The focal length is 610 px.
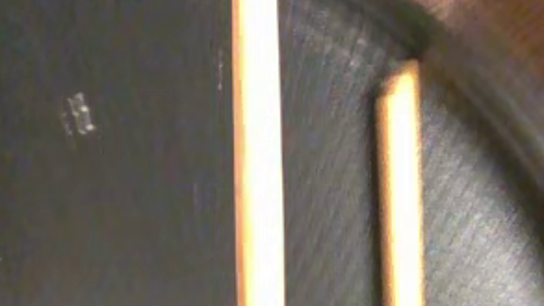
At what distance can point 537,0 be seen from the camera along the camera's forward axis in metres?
0.167

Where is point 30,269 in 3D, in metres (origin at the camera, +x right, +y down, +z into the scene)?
(-0.068, 0.033, 0.166)

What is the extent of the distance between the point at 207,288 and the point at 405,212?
5.9 centimetres

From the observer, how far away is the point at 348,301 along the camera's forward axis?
16.6 cm

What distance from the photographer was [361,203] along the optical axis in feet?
0.540

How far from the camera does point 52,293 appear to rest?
0.166m

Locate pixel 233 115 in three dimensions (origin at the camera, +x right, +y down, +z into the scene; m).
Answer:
(-0.010, -0.010, 0.163)

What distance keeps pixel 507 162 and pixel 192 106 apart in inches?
3.35

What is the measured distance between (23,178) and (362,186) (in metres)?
0.093

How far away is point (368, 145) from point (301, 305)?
0.048 m

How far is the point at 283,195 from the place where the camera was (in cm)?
16.5

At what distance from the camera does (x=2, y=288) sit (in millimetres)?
166

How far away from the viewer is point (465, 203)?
16.4 centimetres

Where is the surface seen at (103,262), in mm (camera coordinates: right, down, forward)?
(-47, 31, 166)

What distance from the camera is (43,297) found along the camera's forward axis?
166 mm

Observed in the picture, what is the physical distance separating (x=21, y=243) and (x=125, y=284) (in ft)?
0.102

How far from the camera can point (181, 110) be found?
16.4cm
